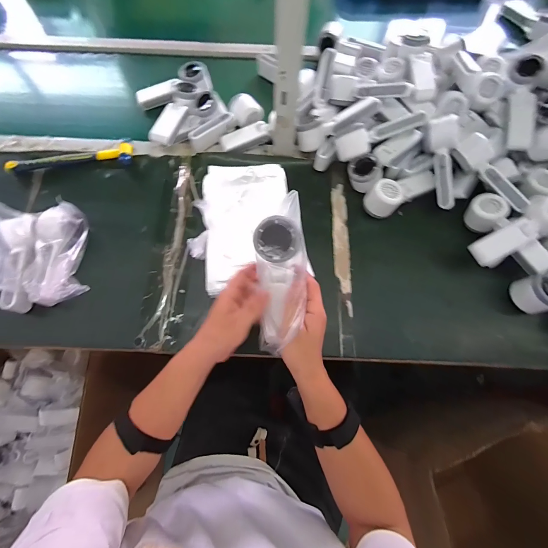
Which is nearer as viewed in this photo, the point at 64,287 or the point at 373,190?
the point at 64,287

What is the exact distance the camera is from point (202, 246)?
50.9 centimetres

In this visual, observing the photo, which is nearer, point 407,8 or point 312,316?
point 312,316

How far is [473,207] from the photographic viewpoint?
1.773ft

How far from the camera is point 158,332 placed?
48.5cm

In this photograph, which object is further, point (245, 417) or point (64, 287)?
point (245, 417)

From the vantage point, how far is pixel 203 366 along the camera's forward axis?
0.37 m

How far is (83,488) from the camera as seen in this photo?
1.025 feet

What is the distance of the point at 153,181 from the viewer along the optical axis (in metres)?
0.59

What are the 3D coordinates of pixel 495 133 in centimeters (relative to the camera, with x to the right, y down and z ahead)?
(43.1, -27.4, 55.7)

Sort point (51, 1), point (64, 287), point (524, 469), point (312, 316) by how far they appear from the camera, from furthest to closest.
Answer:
point (51, 1), point (524, 469), point (64, 287), point (312, 316)

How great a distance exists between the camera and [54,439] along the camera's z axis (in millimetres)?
650

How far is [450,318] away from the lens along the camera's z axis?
20.11 inches

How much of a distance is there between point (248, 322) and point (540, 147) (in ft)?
2.15

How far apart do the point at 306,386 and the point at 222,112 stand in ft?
1.86

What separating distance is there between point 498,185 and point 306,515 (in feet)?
2.07

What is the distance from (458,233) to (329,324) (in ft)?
1.02

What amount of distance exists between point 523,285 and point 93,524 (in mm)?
688

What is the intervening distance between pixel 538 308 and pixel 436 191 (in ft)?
0.86

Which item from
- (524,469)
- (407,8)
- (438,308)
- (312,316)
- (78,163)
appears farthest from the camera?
(407,8)

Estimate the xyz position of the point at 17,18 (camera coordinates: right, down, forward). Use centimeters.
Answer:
(-131.8, -131.0, 146.8)

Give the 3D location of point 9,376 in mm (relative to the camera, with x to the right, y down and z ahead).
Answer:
(-644, 250, 697)

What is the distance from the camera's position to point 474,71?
1.747 ft
